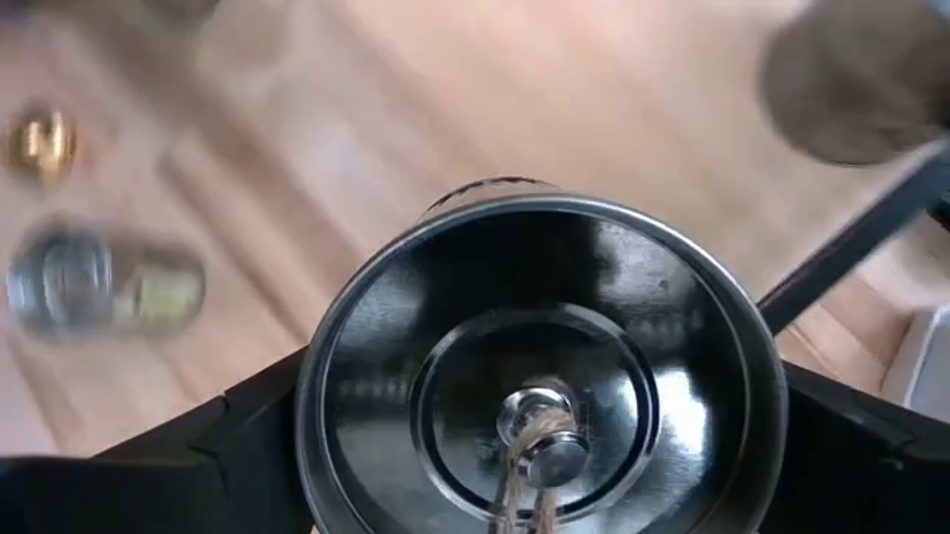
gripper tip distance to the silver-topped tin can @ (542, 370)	0.026 meters
